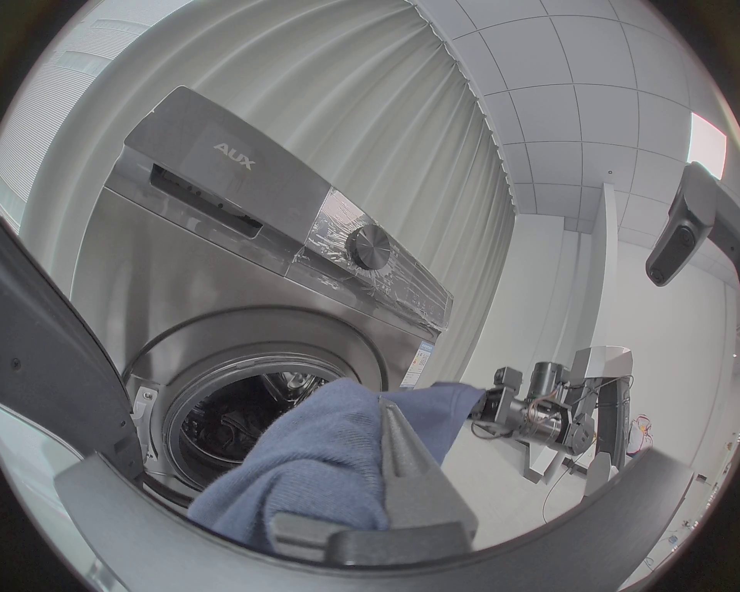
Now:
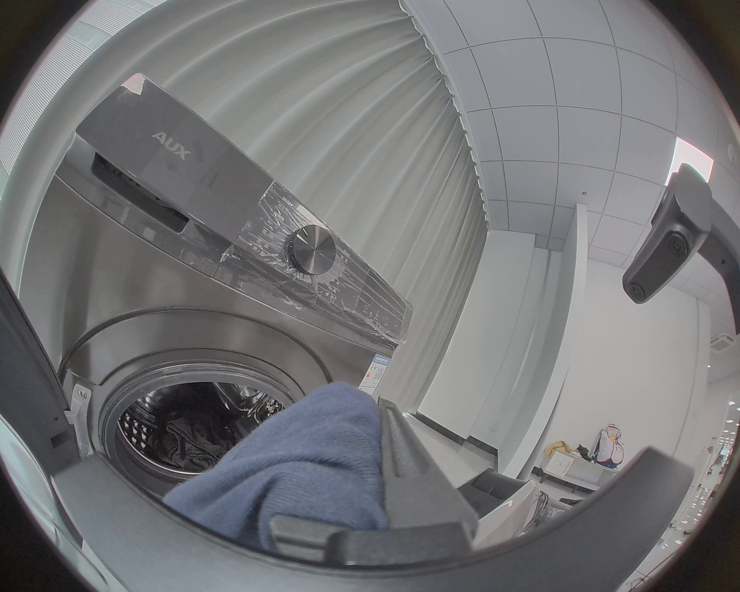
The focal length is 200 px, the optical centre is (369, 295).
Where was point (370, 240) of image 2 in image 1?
[403, 230]
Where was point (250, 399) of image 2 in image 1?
[296, 390]
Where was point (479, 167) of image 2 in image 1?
[501, 150]
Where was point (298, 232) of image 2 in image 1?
[358, 232]
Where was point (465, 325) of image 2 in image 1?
[497, 313]
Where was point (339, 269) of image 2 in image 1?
[392, 263]
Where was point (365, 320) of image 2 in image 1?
[414, 309]
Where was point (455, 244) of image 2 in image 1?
[484, 230]
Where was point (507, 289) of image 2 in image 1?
[538, 274]
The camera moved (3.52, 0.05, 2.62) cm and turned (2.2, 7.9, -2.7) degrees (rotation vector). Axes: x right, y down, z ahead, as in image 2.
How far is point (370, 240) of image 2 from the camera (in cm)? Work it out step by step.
Match in image 1: (403, 230)
Lens distortion: small
Corrected for the turn = (403, 230) rotated by (-2.2, -7.9, 2.7) degrees = (378, 240)
Parallax in x = 378 - 370 = 8 px, too small to triangulate
Depth ≈ 101.7 cm
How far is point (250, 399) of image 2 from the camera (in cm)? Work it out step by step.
Match in image 1: (296, 390)
Lens distortion: too large to triangulate
Depth ≈ 51.3 cm
